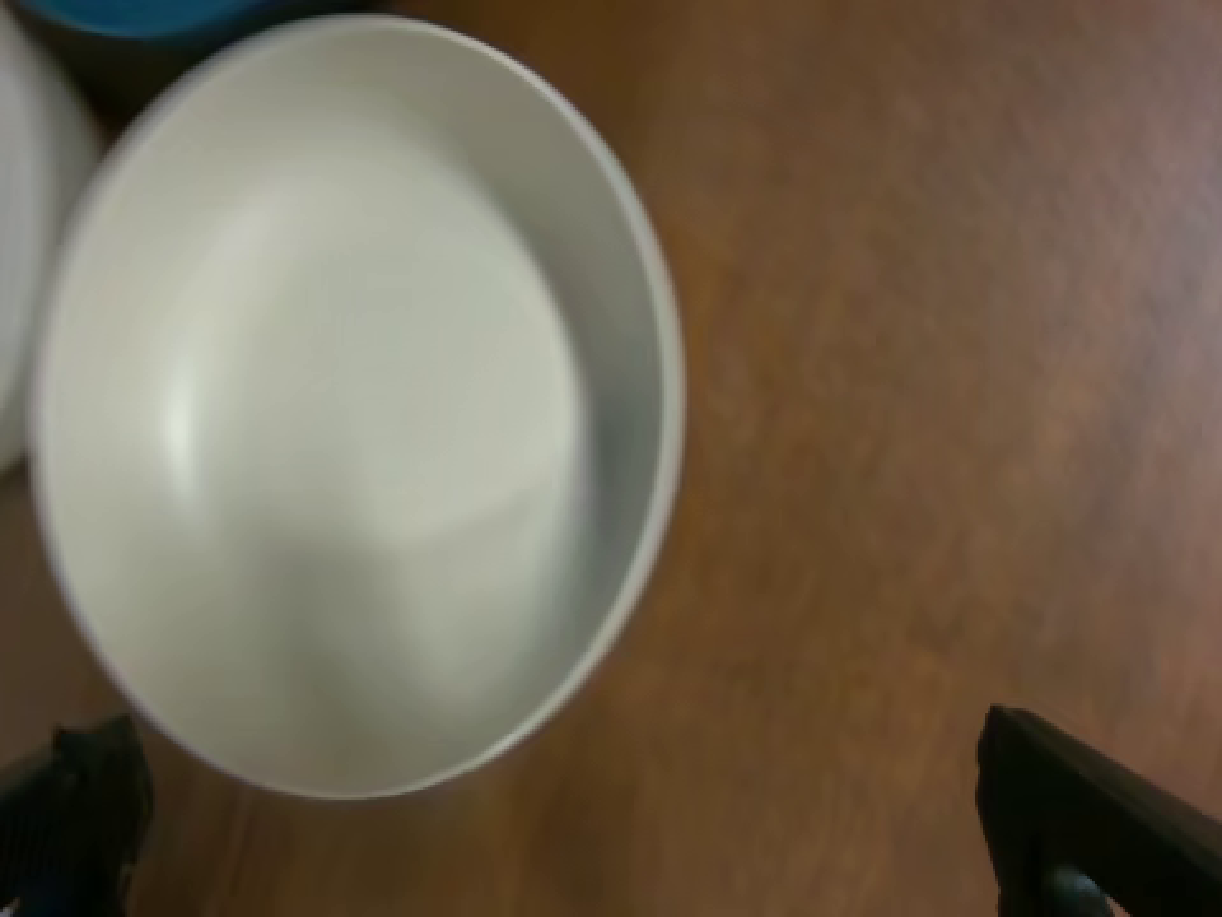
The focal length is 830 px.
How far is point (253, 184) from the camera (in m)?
0.25
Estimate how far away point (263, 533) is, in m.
0.27
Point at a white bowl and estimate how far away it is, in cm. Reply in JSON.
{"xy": [360, 398], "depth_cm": 26.4}
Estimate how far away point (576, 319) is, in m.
0.24
